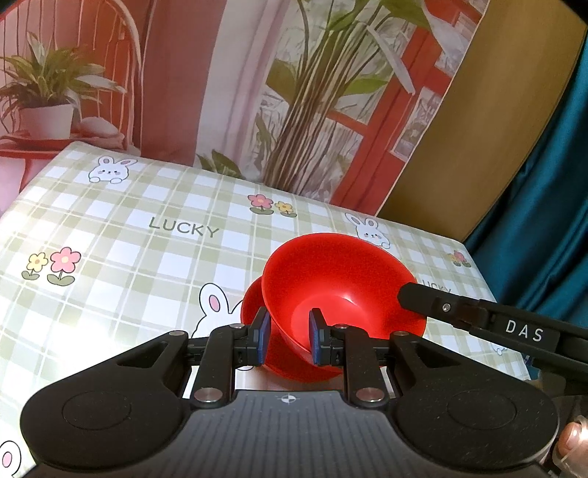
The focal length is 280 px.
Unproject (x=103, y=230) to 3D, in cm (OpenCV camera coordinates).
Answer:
(-25.7, -1.9, 30.4)

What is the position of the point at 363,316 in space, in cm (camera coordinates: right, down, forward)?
(5.7, 5.7, 20.3)

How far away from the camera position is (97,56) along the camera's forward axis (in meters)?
0.292

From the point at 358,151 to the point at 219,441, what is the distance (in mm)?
550

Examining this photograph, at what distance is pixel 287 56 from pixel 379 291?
0.413 meters

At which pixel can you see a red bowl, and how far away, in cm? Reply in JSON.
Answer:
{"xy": [341, 287], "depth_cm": 21.2}

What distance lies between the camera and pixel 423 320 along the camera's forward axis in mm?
168

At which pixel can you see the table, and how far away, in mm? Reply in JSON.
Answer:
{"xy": [128, 257], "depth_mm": 294}

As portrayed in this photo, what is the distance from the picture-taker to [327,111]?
464mm

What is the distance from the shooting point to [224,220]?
1.324 ft

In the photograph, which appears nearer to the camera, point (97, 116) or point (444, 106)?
point (97, 116)

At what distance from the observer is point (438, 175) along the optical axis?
58.3 cm

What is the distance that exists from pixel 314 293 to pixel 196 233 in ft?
0.742

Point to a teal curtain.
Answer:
(543, 183)

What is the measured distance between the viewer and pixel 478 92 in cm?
43.7

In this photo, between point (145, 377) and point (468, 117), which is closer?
point (145, 377)

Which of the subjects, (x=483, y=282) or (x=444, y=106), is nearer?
(x=444, y=106)

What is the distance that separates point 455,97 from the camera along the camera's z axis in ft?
1.486

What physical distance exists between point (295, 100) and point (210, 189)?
0.227 metres

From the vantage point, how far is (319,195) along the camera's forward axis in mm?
603
